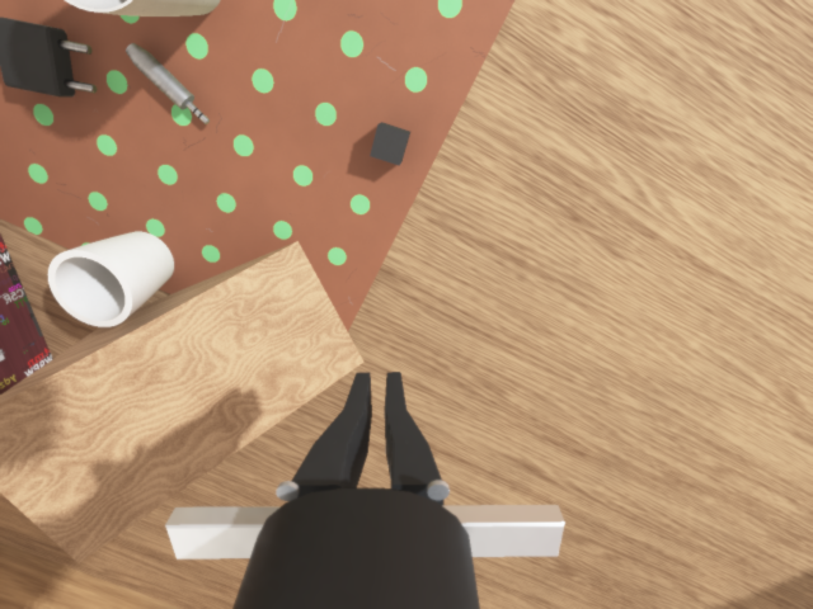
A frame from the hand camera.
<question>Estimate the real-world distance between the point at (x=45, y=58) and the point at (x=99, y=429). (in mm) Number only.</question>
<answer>200</answer>
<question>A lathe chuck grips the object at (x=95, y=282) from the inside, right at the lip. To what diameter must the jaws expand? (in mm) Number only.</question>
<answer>40</answer>
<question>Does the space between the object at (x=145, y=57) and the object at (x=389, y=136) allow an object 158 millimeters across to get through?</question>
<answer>No</answer>
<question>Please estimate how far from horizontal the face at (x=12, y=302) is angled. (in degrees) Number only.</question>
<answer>90</answer>
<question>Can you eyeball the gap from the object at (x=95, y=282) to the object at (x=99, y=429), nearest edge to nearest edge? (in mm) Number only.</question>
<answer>4</answer>
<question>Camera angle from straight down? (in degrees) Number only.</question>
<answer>26</answer>
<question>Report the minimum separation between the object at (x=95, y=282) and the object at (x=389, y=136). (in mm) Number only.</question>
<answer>149</answer>
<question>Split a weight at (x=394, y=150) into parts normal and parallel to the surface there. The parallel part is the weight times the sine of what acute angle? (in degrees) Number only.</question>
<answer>0</answer>
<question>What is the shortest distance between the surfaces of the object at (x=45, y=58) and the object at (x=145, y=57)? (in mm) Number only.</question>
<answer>20</answer>
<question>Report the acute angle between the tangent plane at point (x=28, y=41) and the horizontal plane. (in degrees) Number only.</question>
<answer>0</answer>
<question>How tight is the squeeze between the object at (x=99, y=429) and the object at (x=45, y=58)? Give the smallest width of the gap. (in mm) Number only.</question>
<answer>119</answer>
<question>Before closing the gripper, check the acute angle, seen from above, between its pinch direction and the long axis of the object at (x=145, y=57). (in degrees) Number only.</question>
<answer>47</answer>
